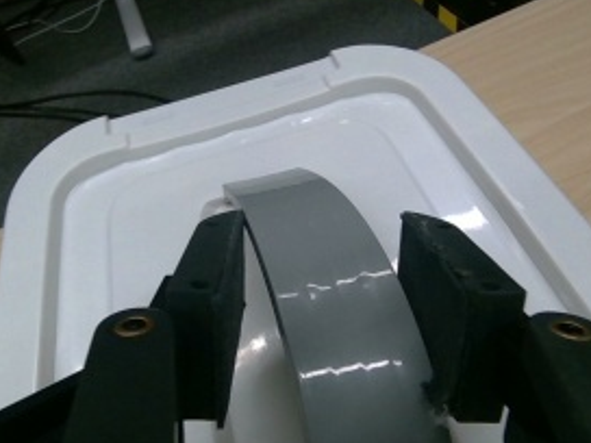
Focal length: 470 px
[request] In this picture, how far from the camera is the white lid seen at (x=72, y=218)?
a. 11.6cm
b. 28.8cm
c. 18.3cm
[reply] b.
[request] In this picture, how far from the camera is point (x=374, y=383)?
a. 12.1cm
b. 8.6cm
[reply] b.
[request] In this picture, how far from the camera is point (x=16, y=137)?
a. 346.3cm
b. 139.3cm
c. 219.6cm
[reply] b.
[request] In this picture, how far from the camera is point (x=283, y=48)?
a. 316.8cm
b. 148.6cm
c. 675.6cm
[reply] b.
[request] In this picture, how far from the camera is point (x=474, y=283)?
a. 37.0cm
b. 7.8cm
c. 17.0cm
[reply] b.
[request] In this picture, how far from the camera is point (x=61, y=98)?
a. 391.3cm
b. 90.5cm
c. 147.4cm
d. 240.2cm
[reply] c.
